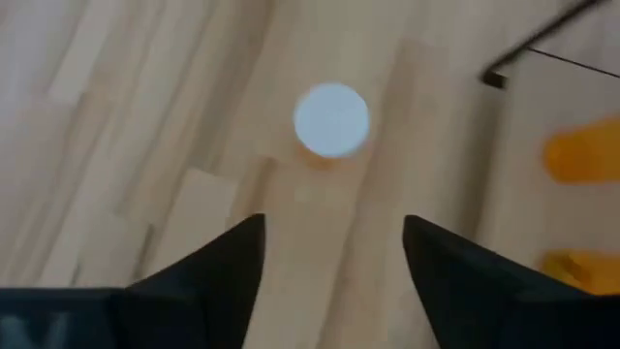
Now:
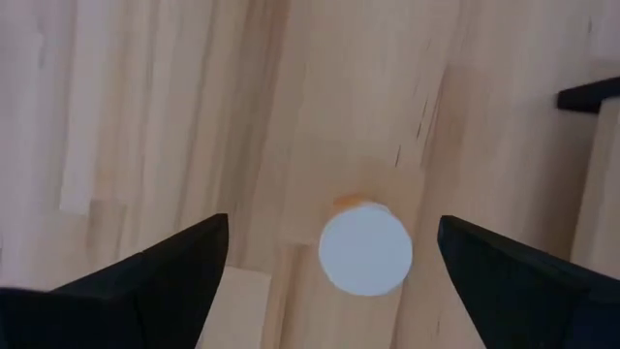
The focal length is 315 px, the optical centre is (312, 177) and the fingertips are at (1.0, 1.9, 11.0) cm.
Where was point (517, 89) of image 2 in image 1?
[452, 63]
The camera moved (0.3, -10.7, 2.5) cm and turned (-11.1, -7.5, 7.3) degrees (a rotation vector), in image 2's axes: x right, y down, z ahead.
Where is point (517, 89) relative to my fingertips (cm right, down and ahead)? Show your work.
In image 1: (452, 63)
Lens distortion: small
With the camera's turn undone = (452, 63) rotated by (11.1, 7.5, -7.3) degrees = (500, -48)
Shift in y = -48 - 89 = -137 px
Pixels from centre = -48 - 177 = -225 px
Depth = (focal length * move down - pixels from centre * move ahead) / shift = (315 * (-10.7) - (-225) * 2.5) / (-137) = (-3370.5 - (-562.5)) / (-137) = -2808 / (-137) = 20.5 cm
Right of the camera: about 13.6 cm
Down from the camera: about -5.8 cm
From the fingertips = (right, down, depth) - fingertips = (13.6, -5.8, 20.5) - (1.0, 1.9, 11.0) = (12.6, -7.7, 9.5) cm
Would closing now pinch that exact spot? no
